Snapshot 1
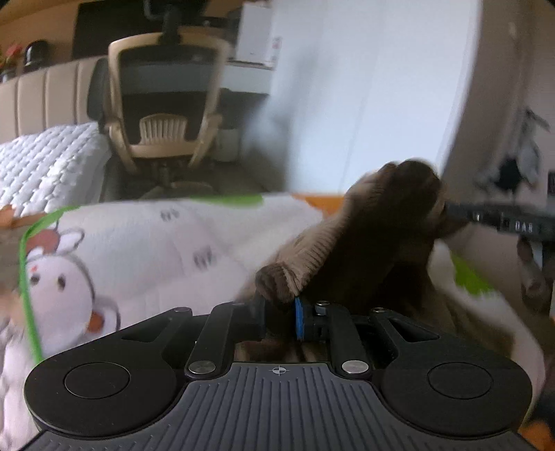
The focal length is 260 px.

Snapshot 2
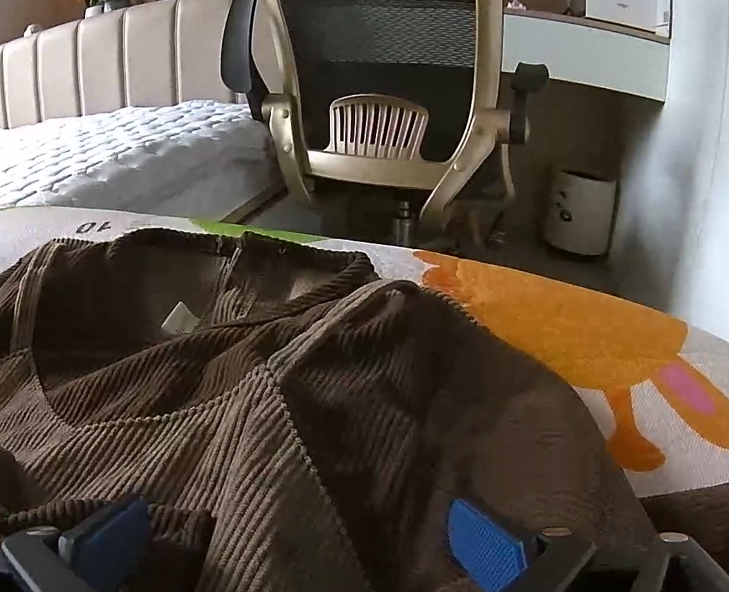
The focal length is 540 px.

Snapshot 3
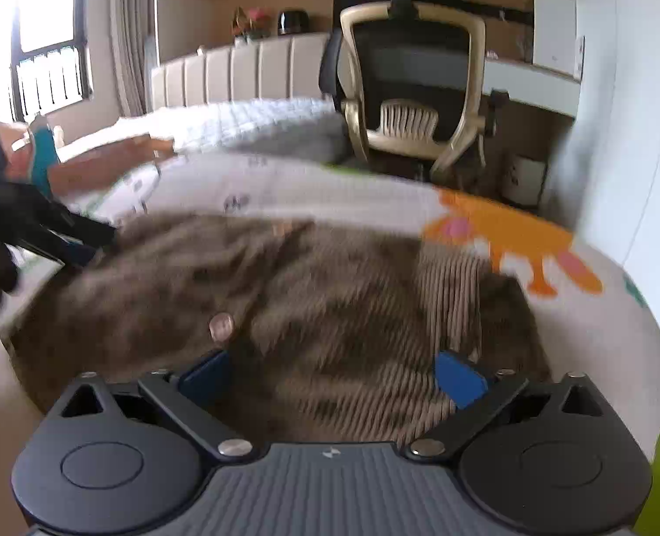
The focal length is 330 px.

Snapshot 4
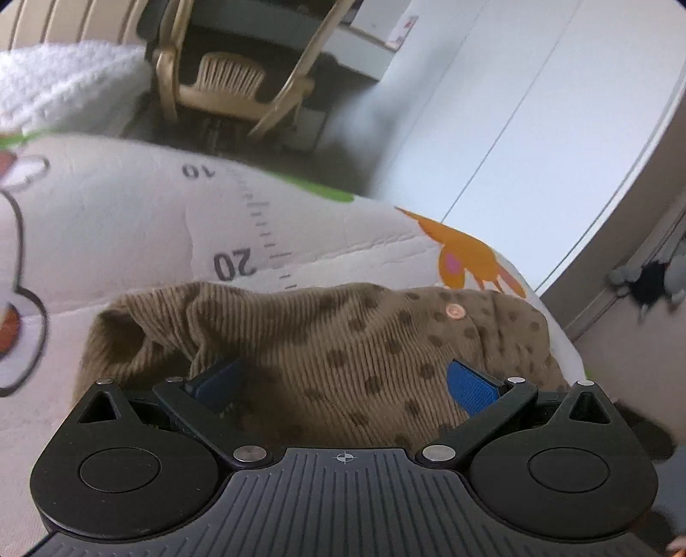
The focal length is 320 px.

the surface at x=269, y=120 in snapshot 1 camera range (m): 1.483
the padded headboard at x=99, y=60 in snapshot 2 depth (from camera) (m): 1.366
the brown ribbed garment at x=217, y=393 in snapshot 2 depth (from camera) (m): 0.200
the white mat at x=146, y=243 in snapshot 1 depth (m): 0.322
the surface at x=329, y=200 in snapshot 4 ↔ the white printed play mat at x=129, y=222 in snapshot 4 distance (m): 0.192
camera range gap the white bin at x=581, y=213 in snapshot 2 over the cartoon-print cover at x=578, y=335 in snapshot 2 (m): 1.361
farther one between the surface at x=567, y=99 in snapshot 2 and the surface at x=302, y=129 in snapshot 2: surface at x=567, y=99 in snapshot 2
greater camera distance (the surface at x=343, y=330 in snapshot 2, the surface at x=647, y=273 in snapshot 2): surface at x=647, y=273 in snapshot 2
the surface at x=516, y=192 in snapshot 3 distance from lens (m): 1.526
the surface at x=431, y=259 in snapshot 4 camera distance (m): 0.333
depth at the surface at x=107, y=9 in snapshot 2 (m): 1.455
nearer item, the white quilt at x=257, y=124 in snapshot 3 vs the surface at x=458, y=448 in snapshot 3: surface at x=458, y=448 in snapshot 3
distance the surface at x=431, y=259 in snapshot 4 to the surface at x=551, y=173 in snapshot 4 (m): 0.558
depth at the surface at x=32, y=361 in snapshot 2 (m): 0.221
